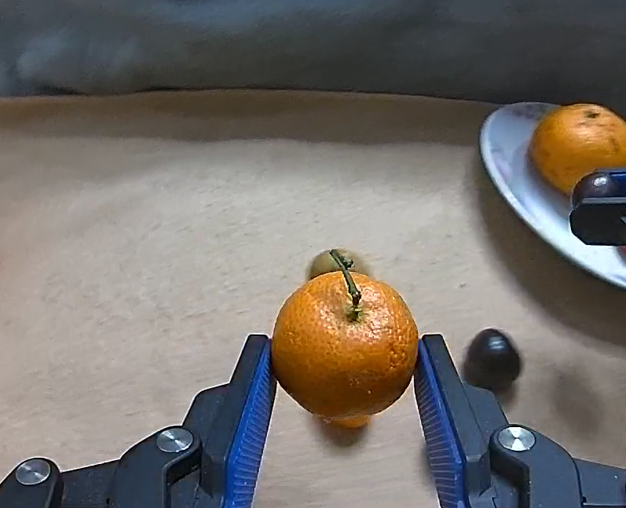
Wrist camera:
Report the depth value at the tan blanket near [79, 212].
Depth: 22.6 cm.

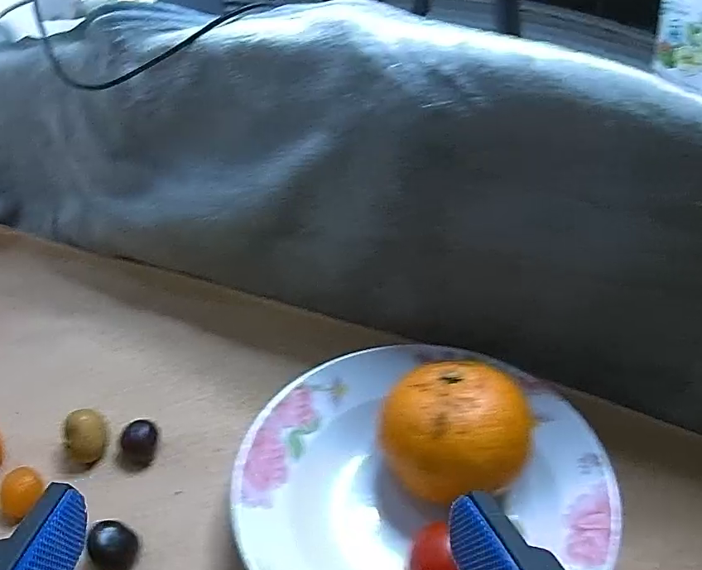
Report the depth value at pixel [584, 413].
Depth: 26.2 cm.

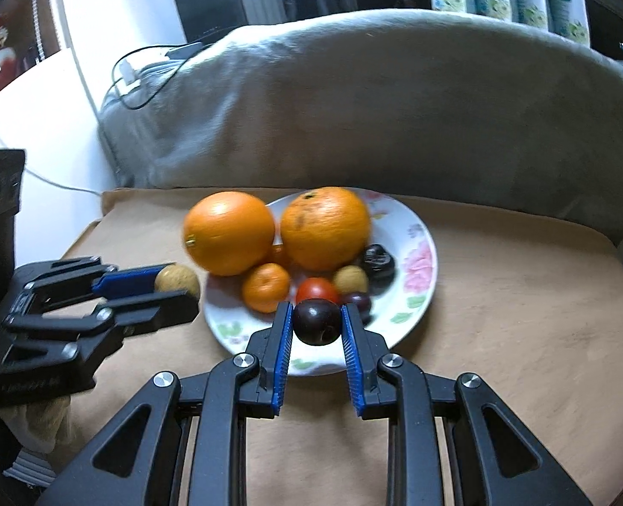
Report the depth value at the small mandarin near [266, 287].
Depth: 18.3 cm.

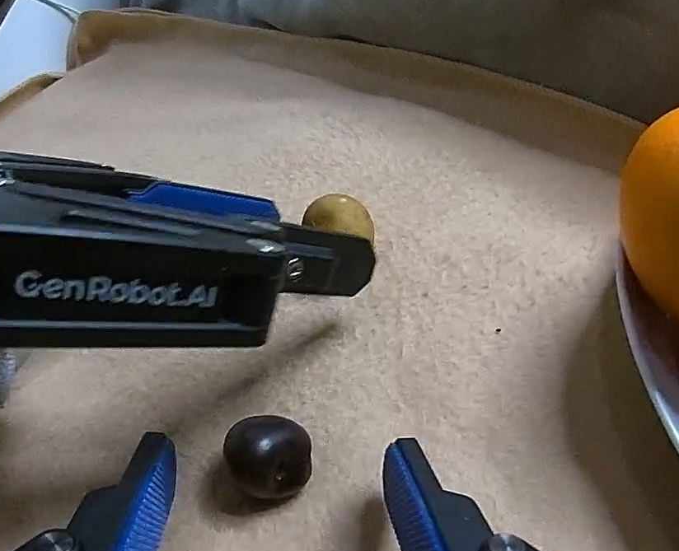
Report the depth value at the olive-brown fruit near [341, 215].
Depth: 17.1 cm.

